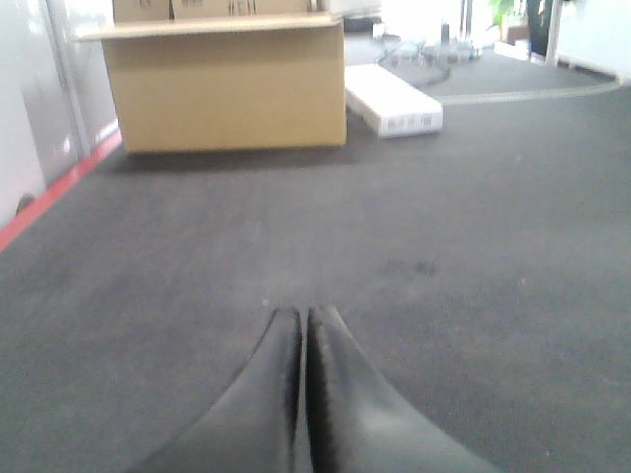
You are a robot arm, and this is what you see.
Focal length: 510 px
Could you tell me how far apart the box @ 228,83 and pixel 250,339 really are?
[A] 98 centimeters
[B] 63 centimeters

B

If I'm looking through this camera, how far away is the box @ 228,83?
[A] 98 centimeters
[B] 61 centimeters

A

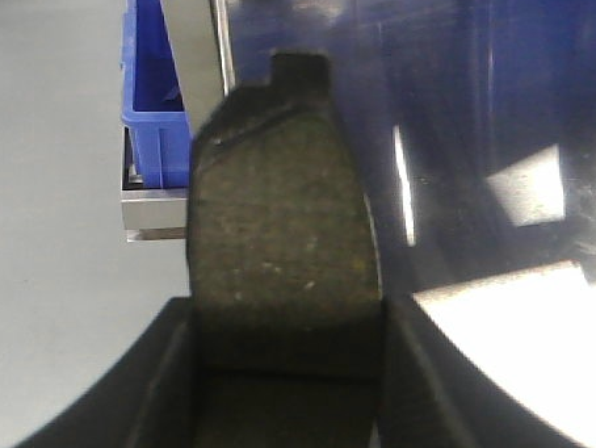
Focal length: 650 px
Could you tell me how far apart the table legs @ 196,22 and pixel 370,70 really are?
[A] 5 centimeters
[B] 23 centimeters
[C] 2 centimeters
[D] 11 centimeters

B

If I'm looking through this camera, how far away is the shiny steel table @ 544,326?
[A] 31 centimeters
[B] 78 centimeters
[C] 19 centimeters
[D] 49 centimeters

A

